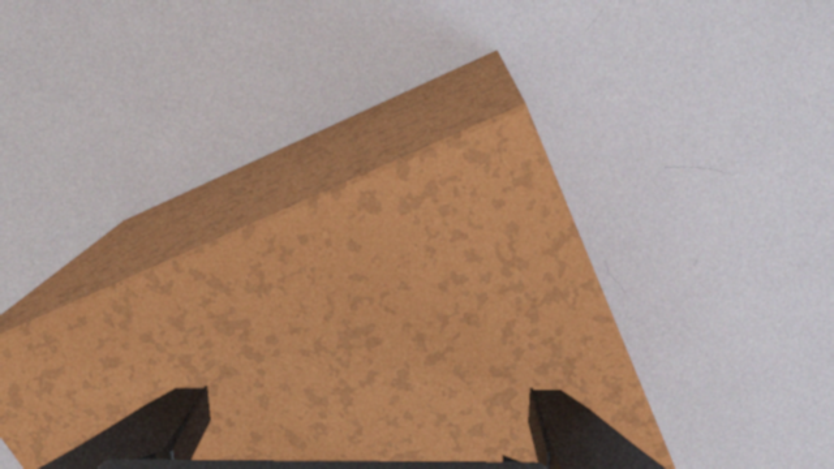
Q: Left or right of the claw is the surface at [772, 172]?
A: Right
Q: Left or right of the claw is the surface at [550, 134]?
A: Right
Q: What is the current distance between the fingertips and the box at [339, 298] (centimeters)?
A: Approx. 2 cm
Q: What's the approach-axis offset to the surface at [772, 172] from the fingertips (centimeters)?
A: Approx. 9 cm
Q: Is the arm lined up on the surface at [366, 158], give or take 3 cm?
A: No
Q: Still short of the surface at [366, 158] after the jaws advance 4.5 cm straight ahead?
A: No
